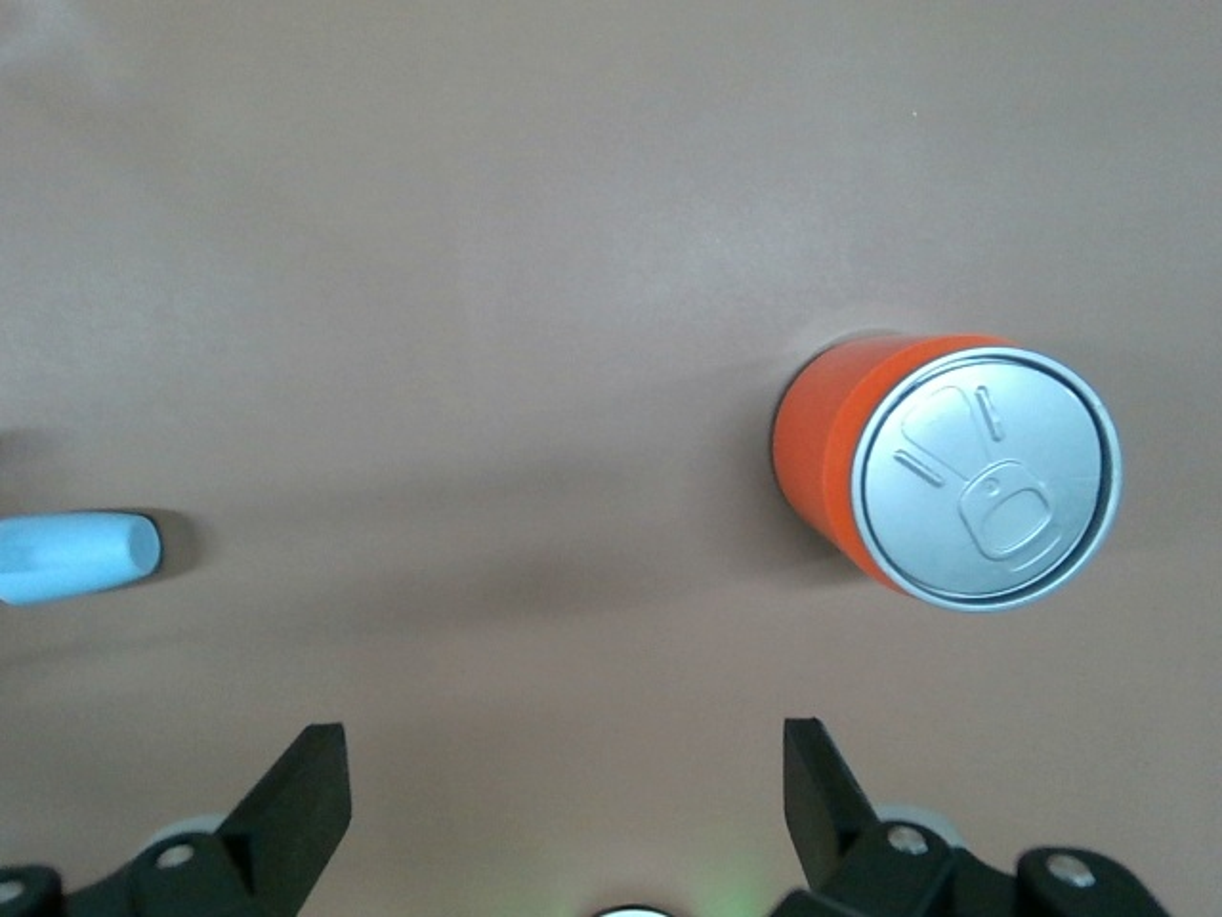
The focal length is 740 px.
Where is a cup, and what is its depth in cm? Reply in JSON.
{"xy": [73, 556], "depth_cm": 61.1}
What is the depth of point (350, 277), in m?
0.64
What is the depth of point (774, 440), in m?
0.63
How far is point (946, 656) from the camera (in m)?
0.68
